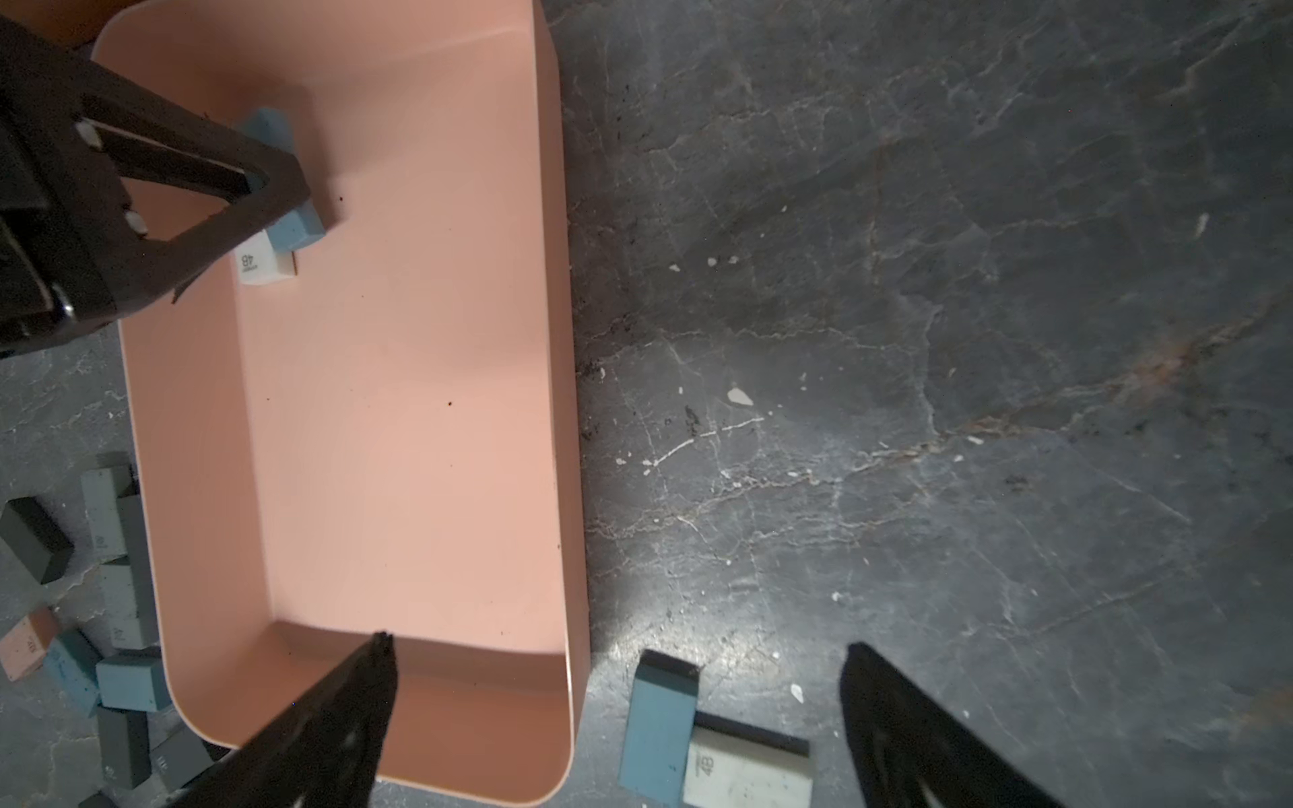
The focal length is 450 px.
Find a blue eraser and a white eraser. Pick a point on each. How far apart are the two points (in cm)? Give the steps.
Blue eraser: pixel (667, 683), depth ≈ 17.8 cm
White eraser: pixel (743, 772), depth ≈ 17.0 cm
Gap across the image ≈ 3.9 cm
Depth gap = 17.8 - 17.0 = 0.8 cm
Straight-line distance = √(gap across the image² + depth gap²) = √(3.9² + 0.8²) = 4.0 cm
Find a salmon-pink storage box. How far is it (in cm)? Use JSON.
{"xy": [352, 405], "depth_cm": 20.7}
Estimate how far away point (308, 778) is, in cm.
6.9
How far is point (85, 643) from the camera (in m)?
0.269
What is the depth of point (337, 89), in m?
0.195
